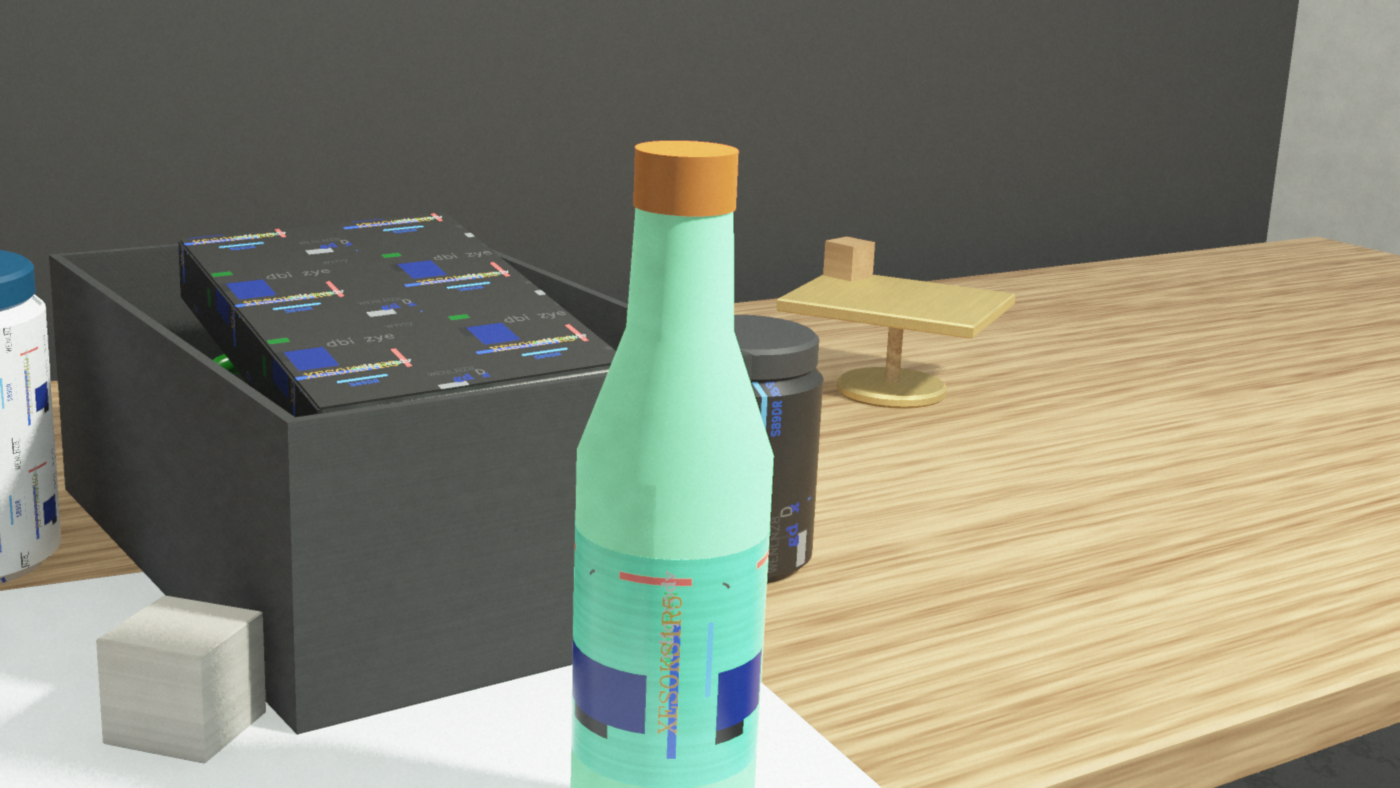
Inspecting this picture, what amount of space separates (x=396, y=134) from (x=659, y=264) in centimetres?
73.9

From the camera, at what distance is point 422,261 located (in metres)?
0.796

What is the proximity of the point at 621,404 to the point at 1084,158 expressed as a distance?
1.137 metres

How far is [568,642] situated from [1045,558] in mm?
259

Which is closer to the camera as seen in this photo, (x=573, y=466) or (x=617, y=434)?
(x=617, y=434)

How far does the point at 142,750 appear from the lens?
24.29 inches

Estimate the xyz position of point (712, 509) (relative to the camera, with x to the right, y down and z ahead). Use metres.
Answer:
(0.004, 0.034, 0.505)

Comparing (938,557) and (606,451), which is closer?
(606,451)

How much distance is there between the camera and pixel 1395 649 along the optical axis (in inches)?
29.42

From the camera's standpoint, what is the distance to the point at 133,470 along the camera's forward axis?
764 mm

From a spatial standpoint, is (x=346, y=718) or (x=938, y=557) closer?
(x=346, y=718)

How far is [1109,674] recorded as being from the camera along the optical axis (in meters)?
0.712

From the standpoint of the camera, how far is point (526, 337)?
0.725m

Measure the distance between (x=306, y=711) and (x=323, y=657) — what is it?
2.1 centimetres

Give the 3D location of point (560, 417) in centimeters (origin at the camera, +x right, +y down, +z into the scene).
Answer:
(-5.4, 0.9, 66.5)

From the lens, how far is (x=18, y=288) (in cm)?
73.4

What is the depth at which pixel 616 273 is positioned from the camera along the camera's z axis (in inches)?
52.12
